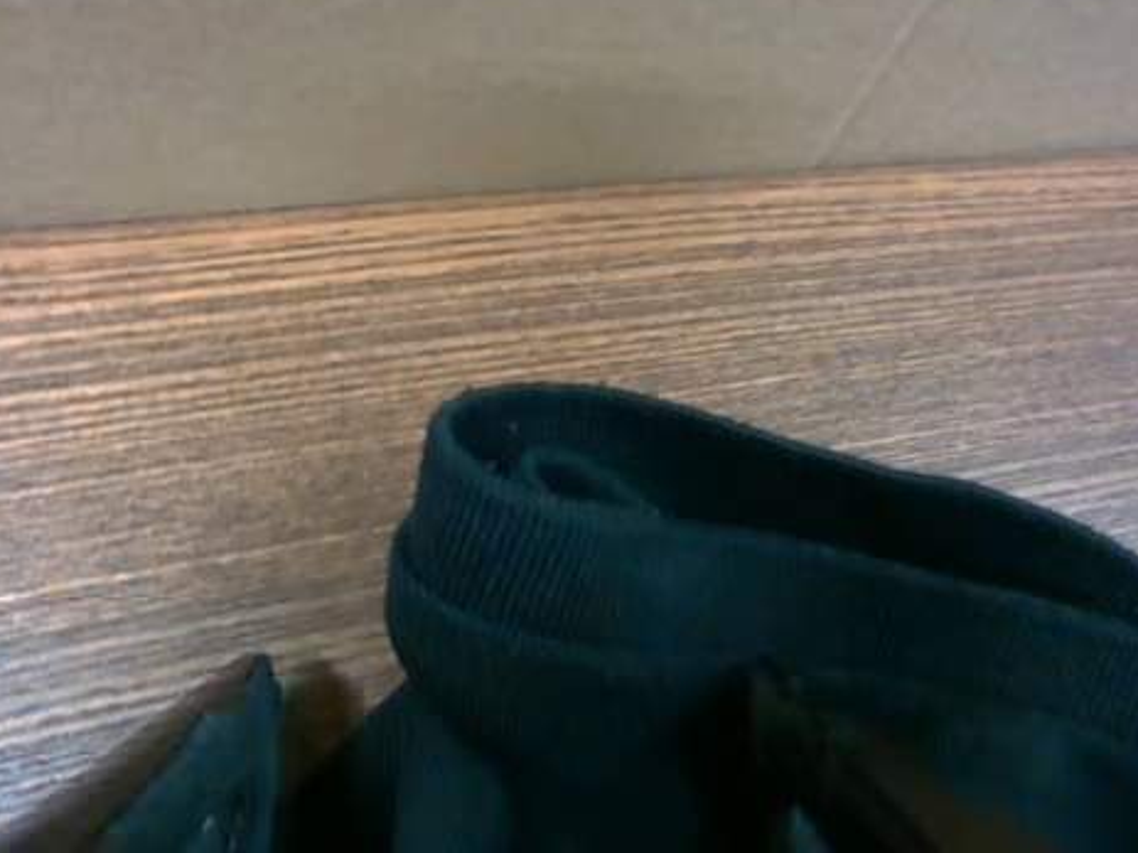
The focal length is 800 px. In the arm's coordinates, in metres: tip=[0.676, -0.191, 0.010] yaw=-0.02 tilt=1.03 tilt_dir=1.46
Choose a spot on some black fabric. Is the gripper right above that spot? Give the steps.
Black fabric: pixel (650, 549)
Where the gripper would land: (515, 694)
Offset right in the image ~ 0.013 m
Offset up in the image ~ 0.013 m
Image right, in the arm's axes = (cos(yaw), sin(yaw)) = (cos(-0.02), sin(-0.02)) = (1.000, -0.020)
Image up, in the arm's axes = (-sin(yaw), cos(yaw)) = (0.020, 1.000)
Move = offset right * image right + offset up * image up = 0.013 * (1.000, -0.020) + 0.013 * (0.020, 1.000) = (0.013, 0.013) m
Target = tip + move = (0.676, -0.191) + (0.013, 0.013) = (0.689, -0.178) m
Length of the move = sqrt(0.013**2 + 0.013**2) = 0.018 m
Lined up (within 0.02 m)? 0.018 < 0.02, so yes
